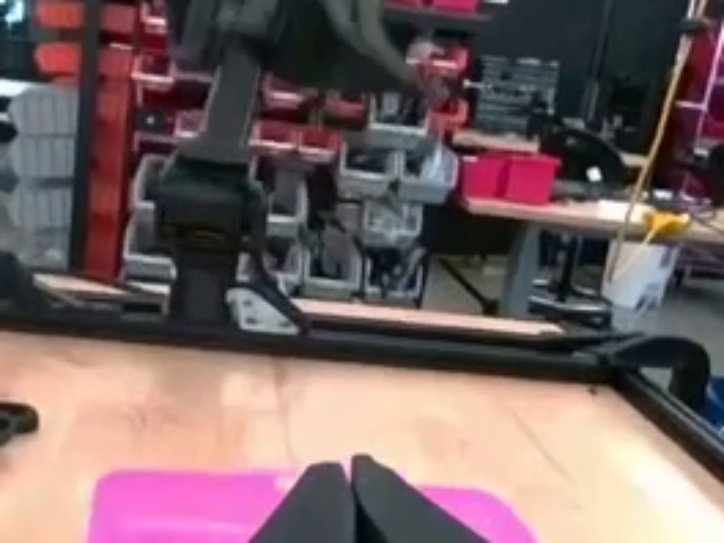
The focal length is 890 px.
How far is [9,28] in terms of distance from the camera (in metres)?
4.533

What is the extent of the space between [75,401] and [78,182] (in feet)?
7.003

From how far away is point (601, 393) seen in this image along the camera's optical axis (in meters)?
0.764

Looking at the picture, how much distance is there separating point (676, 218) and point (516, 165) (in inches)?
17.32

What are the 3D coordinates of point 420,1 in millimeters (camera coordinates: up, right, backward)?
(659, 135, -2274)

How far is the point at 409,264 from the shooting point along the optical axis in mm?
2395

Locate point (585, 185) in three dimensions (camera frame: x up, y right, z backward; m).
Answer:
(0.257, 0.669, -2.837)

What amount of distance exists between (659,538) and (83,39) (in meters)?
2.355

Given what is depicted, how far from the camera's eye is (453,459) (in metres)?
0.585

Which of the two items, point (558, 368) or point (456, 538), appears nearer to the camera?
point (456, 538)

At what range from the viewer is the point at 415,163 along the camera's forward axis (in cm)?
233.4

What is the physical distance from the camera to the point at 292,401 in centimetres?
63.8

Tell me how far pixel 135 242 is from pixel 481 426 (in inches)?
75.17

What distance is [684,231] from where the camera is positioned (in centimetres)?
246.2

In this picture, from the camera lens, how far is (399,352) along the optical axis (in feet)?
2.488

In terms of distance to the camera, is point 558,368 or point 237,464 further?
point 558,368

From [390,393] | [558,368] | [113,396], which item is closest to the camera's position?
[113,396]

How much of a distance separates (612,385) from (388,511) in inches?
28.87

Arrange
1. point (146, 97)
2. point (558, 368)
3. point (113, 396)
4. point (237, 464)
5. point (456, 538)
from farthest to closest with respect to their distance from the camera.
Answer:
point (146, 97) > point (558, 368) > point (113, 396) > point (237, 464) > point (456, 538)

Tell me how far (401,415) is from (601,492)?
0.147 metres

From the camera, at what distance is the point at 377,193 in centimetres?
227.2

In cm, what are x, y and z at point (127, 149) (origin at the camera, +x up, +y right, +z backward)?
(35.3, -68.4, -255.2)

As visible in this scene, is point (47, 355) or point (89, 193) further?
point (89, 193)
